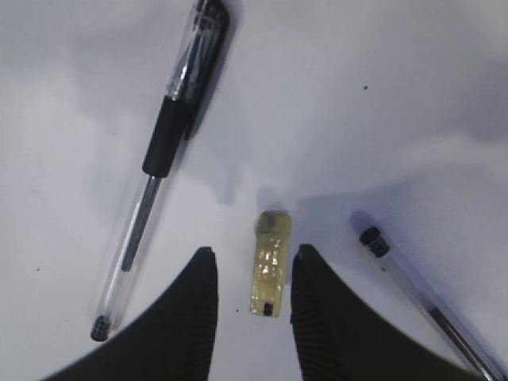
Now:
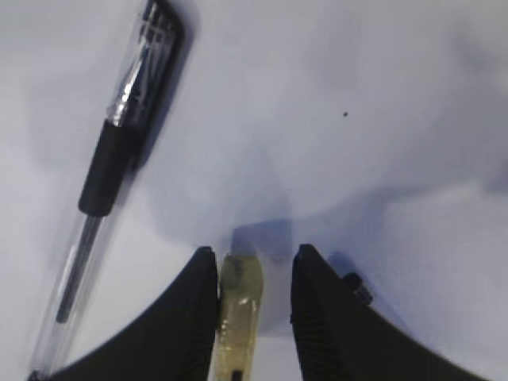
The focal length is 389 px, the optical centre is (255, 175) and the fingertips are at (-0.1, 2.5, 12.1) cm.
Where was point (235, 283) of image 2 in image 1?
[268, 229]
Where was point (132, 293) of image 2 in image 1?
[186, 245]
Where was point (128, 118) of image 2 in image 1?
[183, 94]
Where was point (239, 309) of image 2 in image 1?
[271, 248]
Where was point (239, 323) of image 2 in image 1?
[270, 260]
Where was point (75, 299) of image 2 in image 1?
[138, 250]
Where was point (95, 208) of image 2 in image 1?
[156, 171]
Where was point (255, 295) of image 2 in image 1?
[286, 238]
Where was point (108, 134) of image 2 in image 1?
[167, 108]
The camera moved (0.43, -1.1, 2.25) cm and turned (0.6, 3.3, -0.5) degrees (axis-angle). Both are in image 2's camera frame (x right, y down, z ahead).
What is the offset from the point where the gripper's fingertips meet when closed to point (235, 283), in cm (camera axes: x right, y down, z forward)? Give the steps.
Match in image 1: (268, 229)
Lens distortion: small
Without the rotation = (268, 229) rotated by (-0.6, -3.3, 0.5) degrees = (245, 233)
Disparity in y = 233 − 283 = -50 px
Pixels from centre = 233 − 175 = 58 px
Depth = (focal length × move down − pixels from centre × move ahead) ÷ disparity = (389 × (-1.1) − 58 × 2.25) ÷ (-50) = (-427.9 − 130.5) ÷ (-50) = -558.4 ÷ (-50) = 11.2 cm
Right of the camera = (x − centre x) × depth ÷ focal length = (235 − 255) × 11.2 ÷ 389 = -0.6 cm
Down from the camera = (y − centre y) × depth ÷ focal length = (283 − 175) × 11.2 ÷ 389 = 3.1 cm
Offset = (right, down, depth) − fingertips = (-0.6, 3.1, 11.2) − (-0.1, 2.5, 12.1) = (-0.5, 0.6, -0.9) cm
Between the fingers? yes
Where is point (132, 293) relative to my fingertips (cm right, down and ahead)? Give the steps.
Match in image 1: (186, 245)
Lens distortion: small
Without the rotation = (186, 245) rotated by (-0.6, -3.3, 0.5) degrees = (162, 249)
Disparity in y = 249 − 293 = -44 px
Pixels from centre = 249 − 175 = 74 px
Depth = (focal length × move down − pixels from centre × move ahead) ÷ disparity = (389 × (-1.1) − 74 × 2.25) ÷ (-44) = (-427.9 − 166.5) ÷ (-44) = -594.4 ÷ (-44) = 13.5 cm
Right of the camera = (x − centre x) × depth ÷ focal length = (132 − 255) × 13.5 ÷ 389 = -4.3 cm
Down from the camera = (y − centre y) × depth ÷ focal length = (293 − 175) × 13.5 ÷ 389 = 4.1 cm
Offset = (right, down, depth) − fingertips = (-4.3, 4.1, 13.5) − (-0.1, 2.5, 12.1) = (-4.2, 1.6, 1.4) cm
Between the fingers? no
